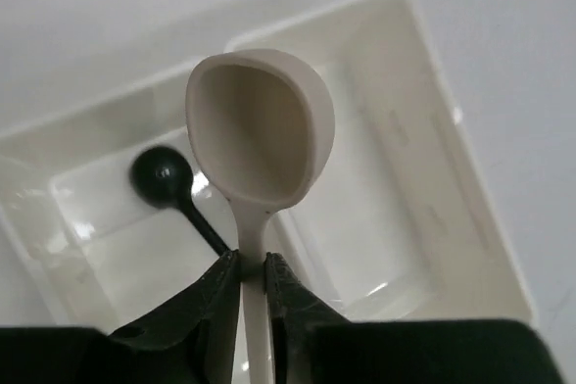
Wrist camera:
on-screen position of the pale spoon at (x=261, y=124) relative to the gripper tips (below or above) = above
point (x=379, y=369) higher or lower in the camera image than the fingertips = lower
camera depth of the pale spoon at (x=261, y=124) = 0.12 m
